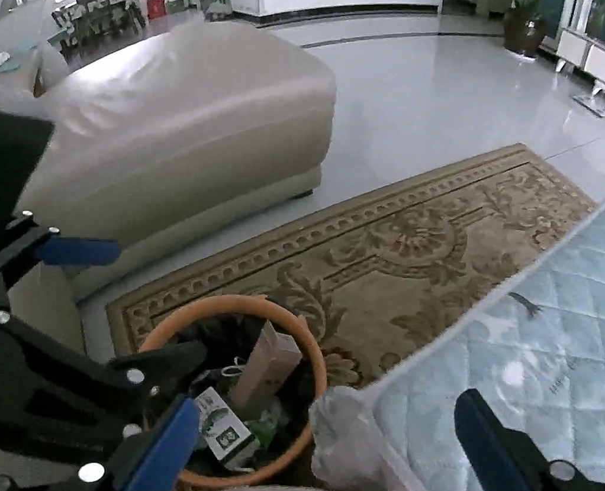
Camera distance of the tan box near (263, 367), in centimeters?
roughly 41.1cm
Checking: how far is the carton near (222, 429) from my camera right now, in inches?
roughly 15.3in
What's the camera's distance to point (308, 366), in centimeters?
roughly 42.5cm
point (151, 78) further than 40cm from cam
yes
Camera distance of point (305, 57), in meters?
roughly 0.789m
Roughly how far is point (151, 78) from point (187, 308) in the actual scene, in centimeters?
roughly 60.0cm
